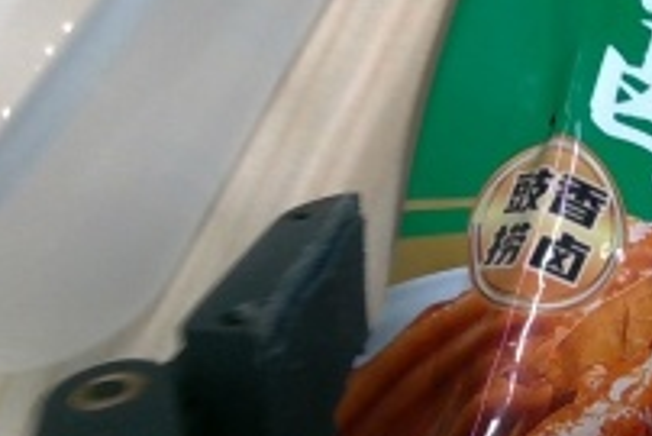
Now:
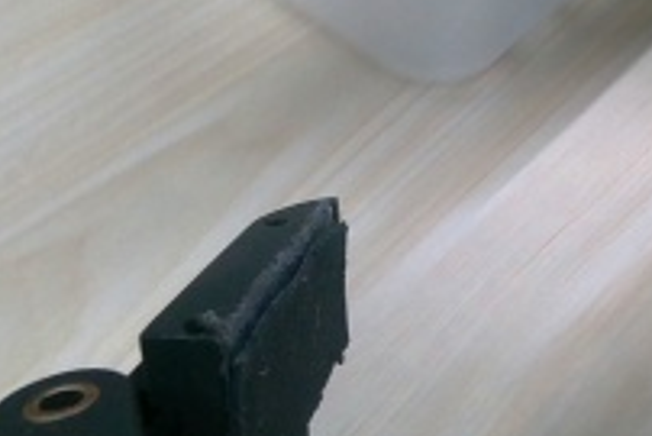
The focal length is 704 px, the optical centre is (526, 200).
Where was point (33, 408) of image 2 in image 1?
on the gripper
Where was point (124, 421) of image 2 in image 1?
on the gripper
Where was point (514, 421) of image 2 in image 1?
out of view
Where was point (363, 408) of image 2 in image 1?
out of view
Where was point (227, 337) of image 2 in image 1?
on the gripper
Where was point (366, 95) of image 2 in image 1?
out of view
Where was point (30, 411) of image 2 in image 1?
on the gripper
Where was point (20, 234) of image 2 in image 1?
out of view
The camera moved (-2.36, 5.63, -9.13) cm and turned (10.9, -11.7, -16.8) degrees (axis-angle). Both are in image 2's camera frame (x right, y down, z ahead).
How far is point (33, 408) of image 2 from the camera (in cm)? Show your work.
In image 1: it moves with the camera, so can't triangulate
Depth by eye: about 6.2 cm
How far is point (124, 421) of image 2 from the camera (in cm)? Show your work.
In image 1: it moves with the camera, so can't triangulate
Depth by eye: about 6.0 cm
